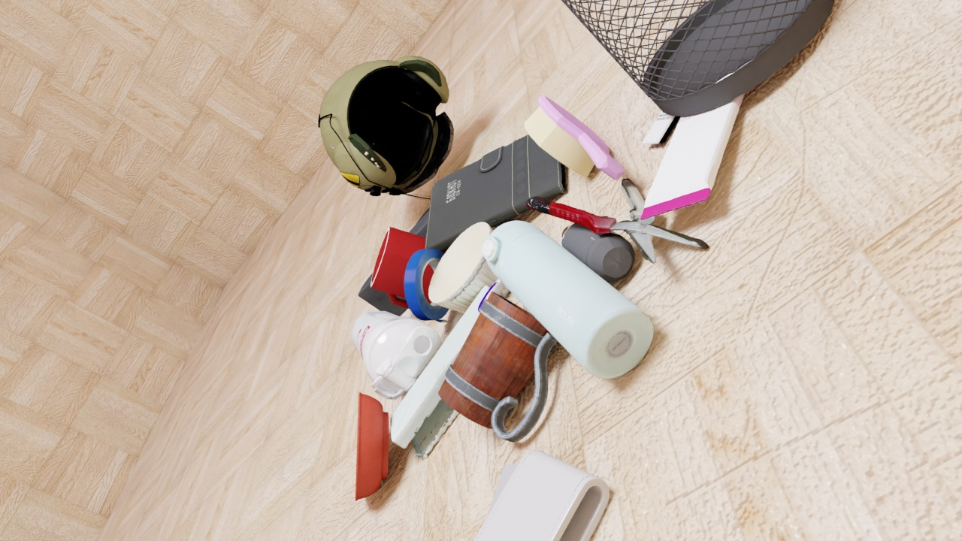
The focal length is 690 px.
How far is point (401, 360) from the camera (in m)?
0.856
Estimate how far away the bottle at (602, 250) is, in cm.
67.1
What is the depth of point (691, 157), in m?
0.627
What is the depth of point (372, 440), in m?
0.781
